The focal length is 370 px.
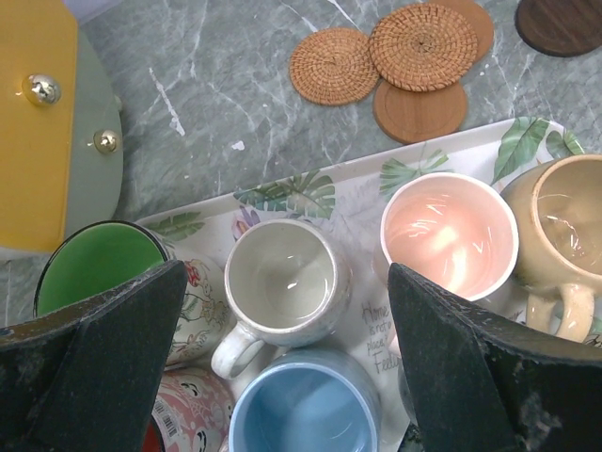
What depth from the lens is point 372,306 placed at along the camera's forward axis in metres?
0.317

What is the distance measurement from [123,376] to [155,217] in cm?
28.3

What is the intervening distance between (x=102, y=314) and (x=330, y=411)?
250 mm

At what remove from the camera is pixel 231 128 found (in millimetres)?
393

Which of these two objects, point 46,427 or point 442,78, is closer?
point 46,427

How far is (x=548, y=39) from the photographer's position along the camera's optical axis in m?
0.366

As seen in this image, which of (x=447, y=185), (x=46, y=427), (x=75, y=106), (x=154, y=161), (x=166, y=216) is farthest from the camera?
(x=154, y=161)

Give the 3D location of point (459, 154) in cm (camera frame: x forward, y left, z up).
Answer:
(34.7, -15.1, 7.0)

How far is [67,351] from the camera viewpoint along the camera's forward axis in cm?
7.6

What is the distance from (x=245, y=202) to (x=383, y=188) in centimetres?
13.2

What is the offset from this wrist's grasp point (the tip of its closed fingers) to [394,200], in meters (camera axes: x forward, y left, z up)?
(0.099, -0.062, 0.038)

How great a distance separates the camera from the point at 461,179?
249 mm

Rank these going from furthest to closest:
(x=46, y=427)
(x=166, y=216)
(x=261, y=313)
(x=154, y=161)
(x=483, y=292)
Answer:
(x=154, y=161), (x=166, y=216), (x=261, y=313), (x=483, y=292), (x=46, y=427)

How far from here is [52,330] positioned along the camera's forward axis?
80 millimetres

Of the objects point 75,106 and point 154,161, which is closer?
point 75,106

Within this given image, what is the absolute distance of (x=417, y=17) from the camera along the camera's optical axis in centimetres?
38.2

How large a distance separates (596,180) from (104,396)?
0.323m

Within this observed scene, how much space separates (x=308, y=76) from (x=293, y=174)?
112 millimetres

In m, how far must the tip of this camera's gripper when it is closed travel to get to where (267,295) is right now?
0.175

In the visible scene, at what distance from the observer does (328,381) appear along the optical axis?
29.7 cm

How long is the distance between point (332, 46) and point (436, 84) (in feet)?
0.394

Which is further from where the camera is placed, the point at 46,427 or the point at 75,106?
the point at 75,106

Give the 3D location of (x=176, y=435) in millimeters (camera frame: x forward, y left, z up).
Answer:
(214, 73, -121)

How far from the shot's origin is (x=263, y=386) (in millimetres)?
286

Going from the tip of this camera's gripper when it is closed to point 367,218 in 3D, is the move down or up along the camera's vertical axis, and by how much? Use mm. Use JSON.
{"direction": "up", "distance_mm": 28}

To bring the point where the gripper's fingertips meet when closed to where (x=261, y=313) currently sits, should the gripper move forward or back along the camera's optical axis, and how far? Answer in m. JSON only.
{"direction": "forward", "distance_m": 0.130}

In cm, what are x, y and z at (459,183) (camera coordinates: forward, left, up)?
(25.3, -11.0, 3.1)
